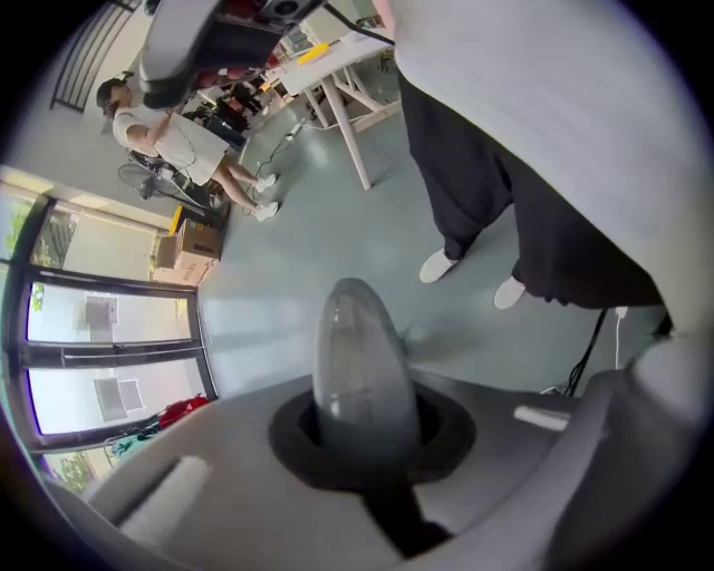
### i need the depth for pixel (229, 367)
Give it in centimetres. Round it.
The depth is 142 centimetres.

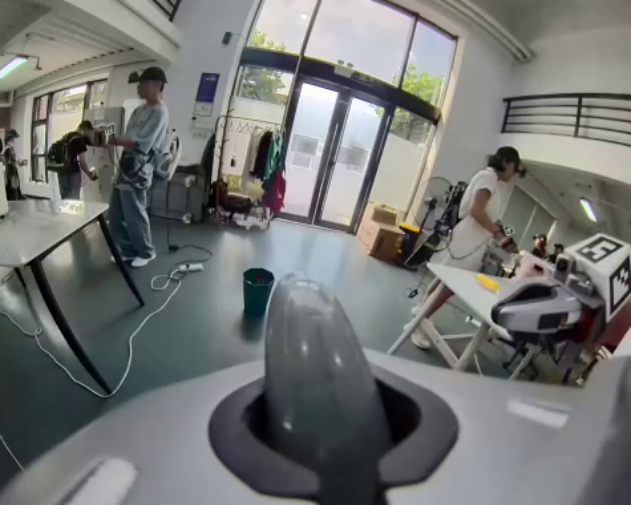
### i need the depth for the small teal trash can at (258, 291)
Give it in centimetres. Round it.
The depth is 125 centimetres.

